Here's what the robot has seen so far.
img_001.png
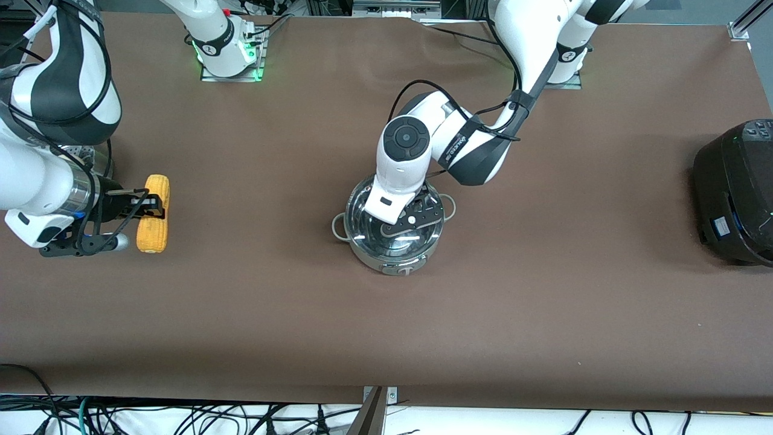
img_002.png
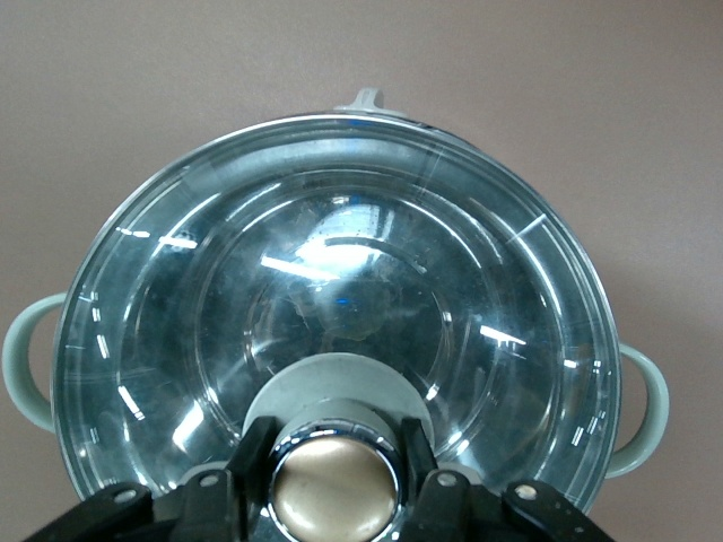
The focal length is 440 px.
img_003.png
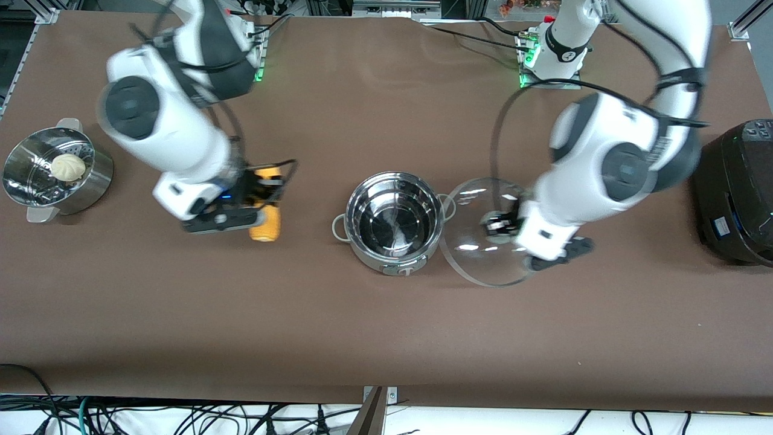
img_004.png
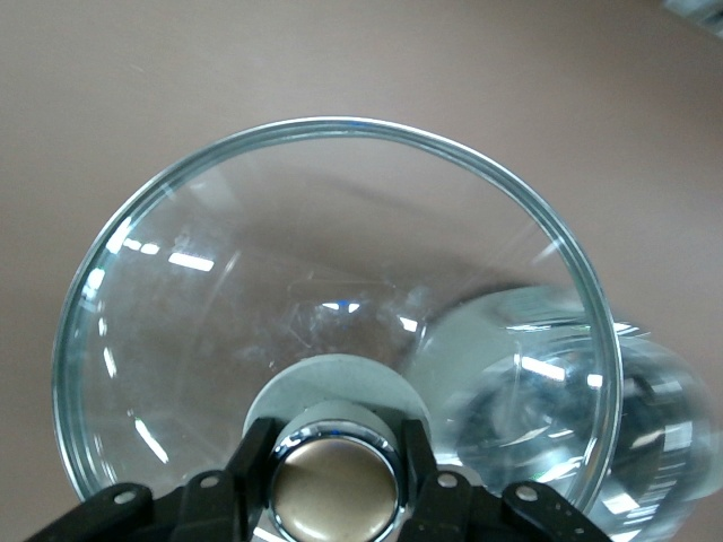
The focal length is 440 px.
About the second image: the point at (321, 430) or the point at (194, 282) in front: point at (321, 430)
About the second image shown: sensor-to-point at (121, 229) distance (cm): 17
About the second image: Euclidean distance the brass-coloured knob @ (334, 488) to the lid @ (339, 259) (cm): 9
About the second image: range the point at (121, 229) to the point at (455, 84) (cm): 23
